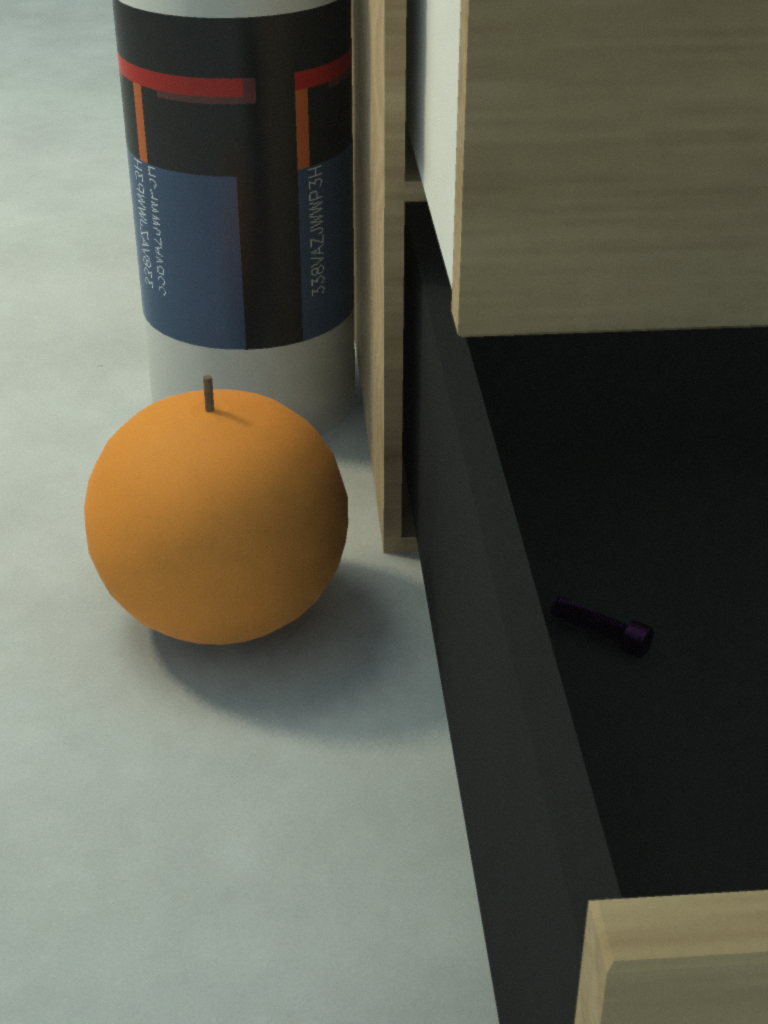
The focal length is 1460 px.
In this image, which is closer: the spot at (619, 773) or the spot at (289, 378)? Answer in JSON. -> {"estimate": "spot at (619, 773)"}
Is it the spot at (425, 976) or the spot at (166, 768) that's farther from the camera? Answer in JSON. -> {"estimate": "spot at (166, 768)"}
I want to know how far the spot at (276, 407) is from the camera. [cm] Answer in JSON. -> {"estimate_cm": 41}
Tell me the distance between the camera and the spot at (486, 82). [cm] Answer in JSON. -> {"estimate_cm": 28}
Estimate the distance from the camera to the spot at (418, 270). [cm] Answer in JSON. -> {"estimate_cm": 42}
